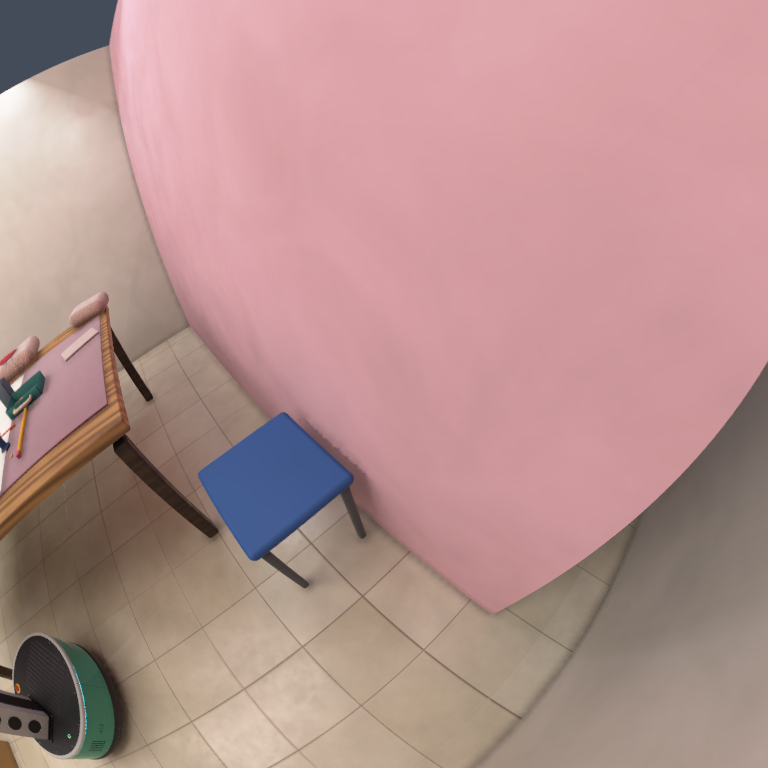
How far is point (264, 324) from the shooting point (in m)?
0.898

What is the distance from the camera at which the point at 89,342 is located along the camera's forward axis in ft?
3.538

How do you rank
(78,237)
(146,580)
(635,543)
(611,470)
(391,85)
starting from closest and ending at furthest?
(391,85) < (611,470) < (635,543) < (146,580) < (78,237)

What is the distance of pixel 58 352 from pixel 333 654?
183.3 centimetres

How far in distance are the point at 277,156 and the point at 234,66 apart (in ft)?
0.750

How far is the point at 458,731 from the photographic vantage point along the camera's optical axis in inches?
24.41

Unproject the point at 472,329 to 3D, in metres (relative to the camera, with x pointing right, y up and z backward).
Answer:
(0.100, 0.062, -0.363)

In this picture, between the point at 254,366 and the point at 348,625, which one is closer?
the point at 348,625

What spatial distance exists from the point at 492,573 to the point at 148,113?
6.560ft

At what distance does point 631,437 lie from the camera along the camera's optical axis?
26.8 centimetres

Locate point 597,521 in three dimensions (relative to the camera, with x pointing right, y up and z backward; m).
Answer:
(0.292, -0.188, -0.359)

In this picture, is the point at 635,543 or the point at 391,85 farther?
the point at 635,543

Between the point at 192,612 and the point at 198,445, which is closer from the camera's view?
the point at 192,612

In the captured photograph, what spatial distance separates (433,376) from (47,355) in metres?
1.941

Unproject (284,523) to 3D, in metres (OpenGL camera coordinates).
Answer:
(-0.263, -0.369, -0.794)

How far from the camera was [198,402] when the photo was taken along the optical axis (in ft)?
5.980

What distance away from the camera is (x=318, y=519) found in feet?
4.148

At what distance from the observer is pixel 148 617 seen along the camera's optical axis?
2.938ft

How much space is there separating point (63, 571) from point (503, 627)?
214.6 cm

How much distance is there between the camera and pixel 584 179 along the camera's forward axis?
18.4 cm

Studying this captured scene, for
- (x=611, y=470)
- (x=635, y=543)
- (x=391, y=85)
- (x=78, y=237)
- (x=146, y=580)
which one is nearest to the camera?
(x=391, y=85)

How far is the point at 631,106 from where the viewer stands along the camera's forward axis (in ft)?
0.396

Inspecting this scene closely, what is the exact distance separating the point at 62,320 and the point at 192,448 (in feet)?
5.316
